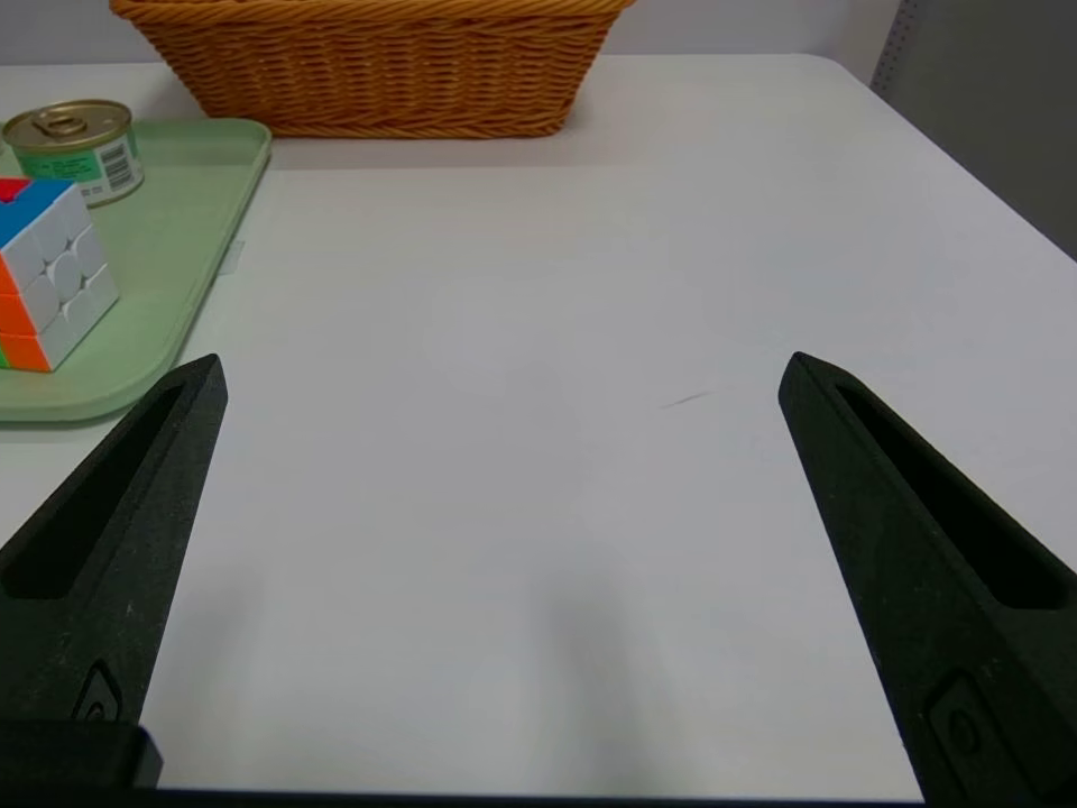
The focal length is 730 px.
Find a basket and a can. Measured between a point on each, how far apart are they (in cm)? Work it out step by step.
Basket: at (334, 69), depth ≈ 41.5 cm
Can: at (70, 138), depth ≈ 36.8 cm
Offset in the image plane ≈ 14.0 cm
Depth offset = 41.5 - 36.8 = 4.7 cm
Distance = √(offset in the image plane² + depth offset²) = √(14.0² + 4.7²) = 14.8 cm
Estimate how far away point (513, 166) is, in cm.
41.5
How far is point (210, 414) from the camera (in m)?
0.11
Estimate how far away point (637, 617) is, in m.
0.20
